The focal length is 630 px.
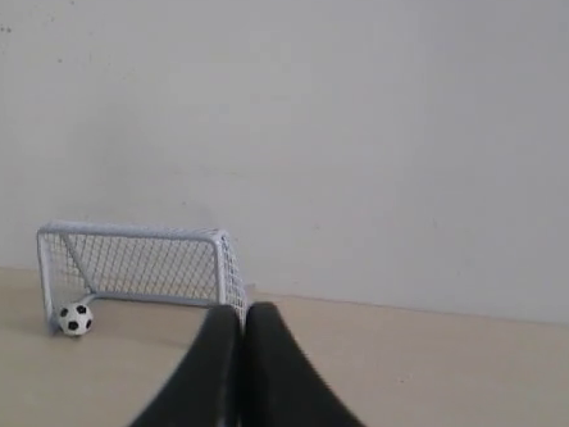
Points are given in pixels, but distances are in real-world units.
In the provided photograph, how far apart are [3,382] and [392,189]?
437mm

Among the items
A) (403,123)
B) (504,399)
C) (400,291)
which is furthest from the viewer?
(400,291)

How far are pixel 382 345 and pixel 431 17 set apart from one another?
1.088 feet

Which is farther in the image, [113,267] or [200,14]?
[113,267]

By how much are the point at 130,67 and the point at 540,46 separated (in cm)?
42.8

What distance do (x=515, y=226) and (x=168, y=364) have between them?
1.246 ft

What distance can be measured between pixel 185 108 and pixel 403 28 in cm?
25.4

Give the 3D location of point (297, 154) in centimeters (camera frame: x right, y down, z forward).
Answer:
(1.5, -6.5, 69.6)

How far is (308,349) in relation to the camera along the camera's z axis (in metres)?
0.66

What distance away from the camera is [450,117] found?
64.2cm

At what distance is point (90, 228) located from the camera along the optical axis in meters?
0.64

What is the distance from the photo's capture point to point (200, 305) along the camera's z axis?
74.8cm

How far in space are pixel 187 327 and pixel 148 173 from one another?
190 mm

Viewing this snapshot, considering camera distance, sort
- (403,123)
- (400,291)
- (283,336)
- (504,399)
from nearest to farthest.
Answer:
(283,336), (504,399), (403,123), (400,291)

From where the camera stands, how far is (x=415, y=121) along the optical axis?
2.138 ft

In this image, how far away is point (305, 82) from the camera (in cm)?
66.5

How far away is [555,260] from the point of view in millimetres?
671

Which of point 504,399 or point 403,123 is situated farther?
point 403,123

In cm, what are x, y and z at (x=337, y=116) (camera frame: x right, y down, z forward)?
(5.6, -10.3, 66.9)

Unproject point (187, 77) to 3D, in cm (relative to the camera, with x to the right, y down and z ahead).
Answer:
(-10.8, -15.2, 69.6)

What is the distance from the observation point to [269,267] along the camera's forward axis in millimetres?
760

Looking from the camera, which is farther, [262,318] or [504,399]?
[504,399]

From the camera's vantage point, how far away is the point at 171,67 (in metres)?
0.70
